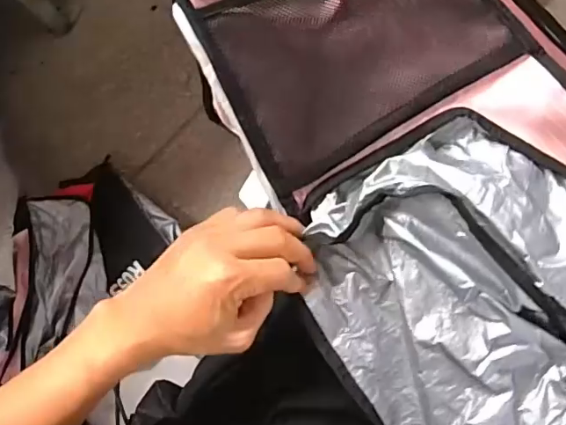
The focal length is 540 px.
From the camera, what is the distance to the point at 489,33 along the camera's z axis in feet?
1.298

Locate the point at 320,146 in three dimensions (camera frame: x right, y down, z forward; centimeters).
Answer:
(2.9, -5.1, 41.8)

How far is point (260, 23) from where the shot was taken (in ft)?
1.248

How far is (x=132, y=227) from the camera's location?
1.084 meters

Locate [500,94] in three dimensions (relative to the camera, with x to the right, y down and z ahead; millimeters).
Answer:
(175, -93, 400)

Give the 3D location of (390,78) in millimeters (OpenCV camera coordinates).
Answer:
(85, -106, 412)

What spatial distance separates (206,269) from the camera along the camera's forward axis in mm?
352

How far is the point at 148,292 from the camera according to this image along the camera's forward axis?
14.55 inches

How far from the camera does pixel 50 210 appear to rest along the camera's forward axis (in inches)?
40.64

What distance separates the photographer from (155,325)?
357 mm

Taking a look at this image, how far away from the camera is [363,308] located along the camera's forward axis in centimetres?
42.0

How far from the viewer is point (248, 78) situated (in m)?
0.386
